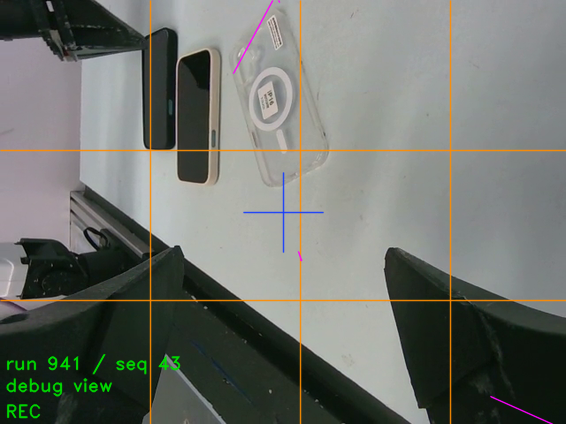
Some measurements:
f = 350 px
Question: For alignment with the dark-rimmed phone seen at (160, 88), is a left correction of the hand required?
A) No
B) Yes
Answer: B

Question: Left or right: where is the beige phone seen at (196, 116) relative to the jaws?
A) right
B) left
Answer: B

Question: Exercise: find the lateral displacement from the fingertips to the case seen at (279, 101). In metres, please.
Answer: Left: 0.006 meters.

